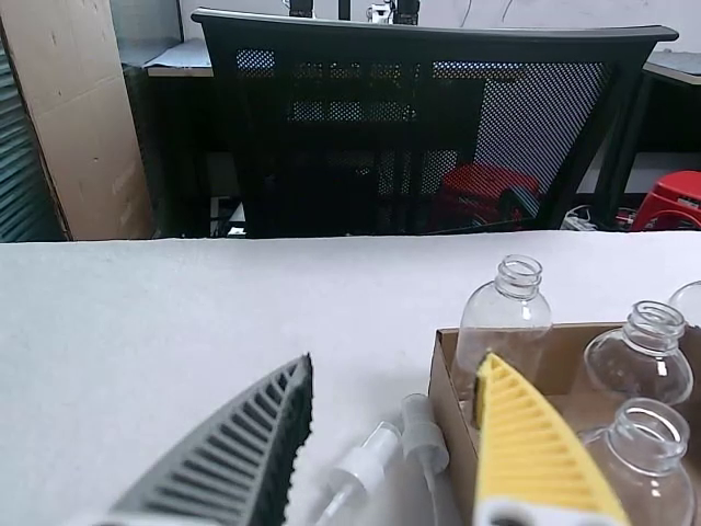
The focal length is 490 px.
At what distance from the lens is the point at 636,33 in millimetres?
497

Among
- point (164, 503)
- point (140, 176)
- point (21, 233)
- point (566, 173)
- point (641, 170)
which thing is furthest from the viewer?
point (641, 170)

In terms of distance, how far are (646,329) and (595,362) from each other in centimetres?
2.8

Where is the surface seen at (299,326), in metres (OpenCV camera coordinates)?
(-0.040, 0.048, 0.385)

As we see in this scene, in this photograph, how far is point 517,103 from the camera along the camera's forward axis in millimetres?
592

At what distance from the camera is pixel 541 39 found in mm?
505

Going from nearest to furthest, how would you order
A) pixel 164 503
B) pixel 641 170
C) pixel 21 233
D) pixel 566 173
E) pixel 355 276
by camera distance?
pixel 164 503 → pixel 355 276 → pixel 566 173 → pixel 21 233 → pixel 641 170

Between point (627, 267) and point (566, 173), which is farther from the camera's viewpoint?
point (566, 173)

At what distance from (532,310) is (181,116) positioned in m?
1.809

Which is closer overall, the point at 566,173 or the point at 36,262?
the point at 36,262

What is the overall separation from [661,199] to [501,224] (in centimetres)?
129.4

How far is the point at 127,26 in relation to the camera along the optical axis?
5.009ft

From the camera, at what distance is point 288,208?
69.7 cm

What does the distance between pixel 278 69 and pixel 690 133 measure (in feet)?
7.483

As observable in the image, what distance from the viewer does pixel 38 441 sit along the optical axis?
0.289m

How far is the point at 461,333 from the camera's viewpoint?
0.259 m

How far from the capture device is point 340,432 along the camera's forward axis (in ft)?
0.979

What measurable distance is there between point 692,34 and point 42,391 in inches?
104.07

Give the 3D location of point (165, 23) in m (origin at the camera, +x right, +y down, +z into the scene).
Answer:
(-0.680, -0.883, 1.821)

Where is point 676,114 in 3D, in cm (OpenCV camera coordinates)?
(139.8, -64.5, 212.9)

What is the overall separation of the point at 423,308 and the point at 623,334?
204 mm

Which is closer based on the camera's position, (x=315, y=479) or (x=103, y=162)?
(x=315, y=479)

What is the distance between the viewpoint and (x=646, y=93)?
2.087m
